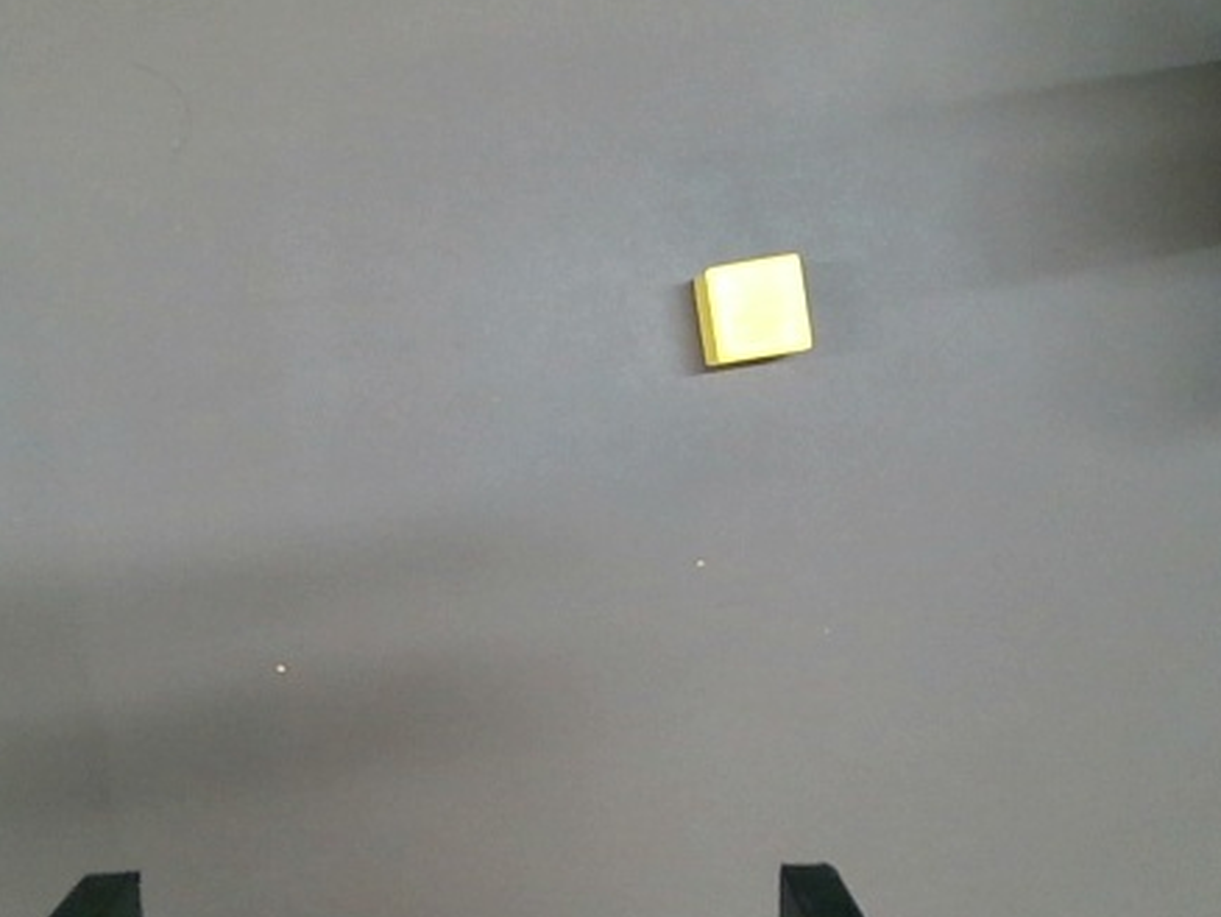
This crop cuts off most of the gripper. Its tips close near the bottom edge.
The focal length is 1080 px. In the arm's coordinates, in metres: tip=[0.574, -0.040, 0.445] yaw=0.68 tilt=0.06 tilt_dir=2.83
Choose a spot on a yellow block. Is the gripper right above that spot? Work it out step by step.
Yellow block: at (754, 302)
Going straight down, the gripper lands at: (532, 546)
Gap right in the picture ≈ 0.116 m
Gap up in the picture ≈ 0.130 m
Picture right, in the arm's axes = (cos(yaw), sin(yaw)) = (cos(0.68), sin(0.68)) = (0.778, 0.629)
Picture up, in the arm's axes = (-sin(yaw), cos(yaw)) = (-0.629, 0.778)
Move = gap right × picture right + gap up × picture up = 0.116 × (0.778, 0.629) + 0.130 × (-0.629, 0.778) = (0.008, 0.174) m
Goal = tip + move = (0.574, -0.040) + (0.008, 0.174) = (0.582, 0.134) m
Length of the move = √(0.008² + 0.174²) = 0.174 m
Lined up (within 0.02 m)? 0.174 ≥ 0.02, so no
